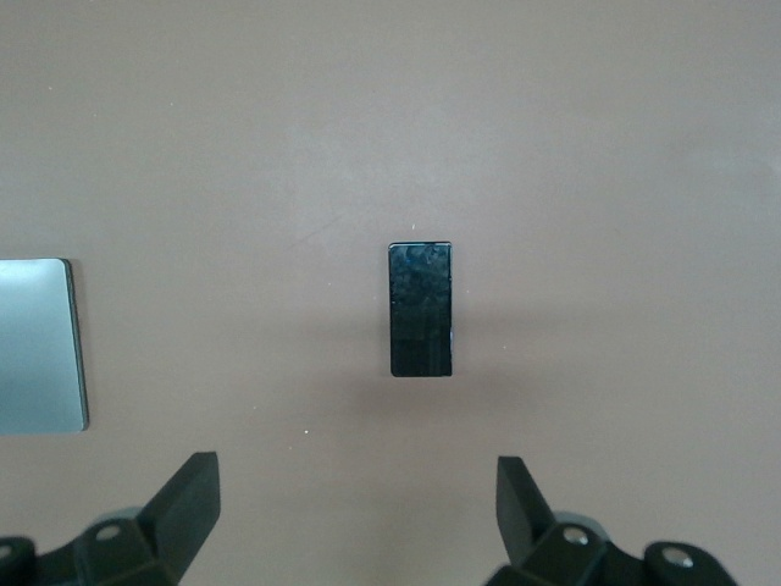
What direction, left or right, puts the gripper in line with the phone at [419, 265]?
right
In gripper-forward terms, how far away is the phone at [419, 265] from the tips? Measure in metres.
approx. 0.389 m
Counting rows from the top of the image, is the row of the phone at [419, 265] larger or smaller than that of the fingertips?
smaller
